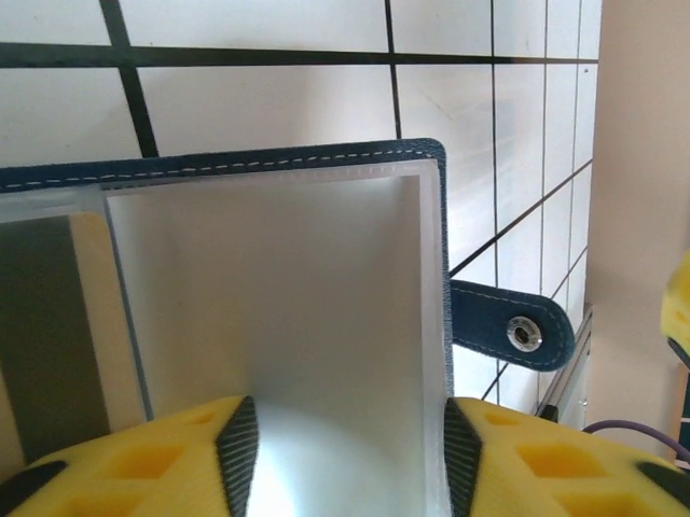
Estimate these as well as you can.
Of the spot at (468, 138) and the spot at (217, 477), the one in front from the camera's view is the spot at (217, 477).
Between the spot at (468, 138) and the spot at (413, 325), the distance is 0.146 m.
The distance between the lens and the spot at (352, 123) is 0.142 m.
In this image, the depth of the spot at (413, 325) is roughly 0.098 m.
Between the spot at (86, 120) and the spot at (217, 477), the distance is 0.070 m.
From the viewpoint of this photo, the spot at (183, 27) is 0.094 m away.
